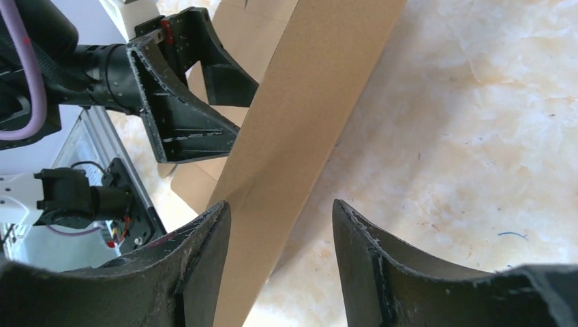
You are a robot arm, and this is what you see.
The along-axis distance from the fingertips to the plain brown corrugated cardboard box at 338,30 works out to 66 mm.
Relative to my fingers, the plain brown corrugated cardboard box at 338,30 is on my right.
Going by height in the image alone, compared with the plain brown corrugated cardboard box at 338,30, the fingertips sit lower.
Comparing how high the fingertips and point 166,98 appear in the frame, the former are lower.
